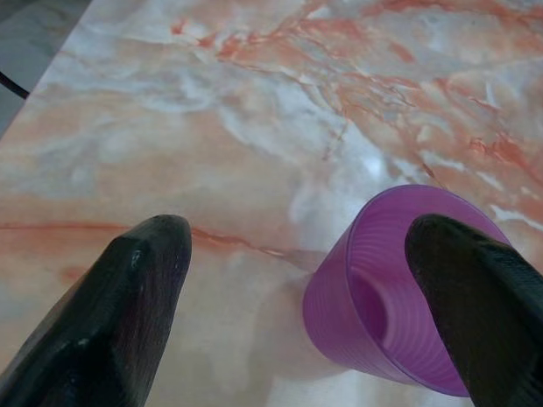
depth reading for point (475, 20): 39.4 cm
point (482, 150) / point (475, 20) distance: 19.6 cm
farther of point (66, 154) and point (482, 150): point (482, 150)
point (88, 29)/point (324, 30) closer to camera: point (88, 29)
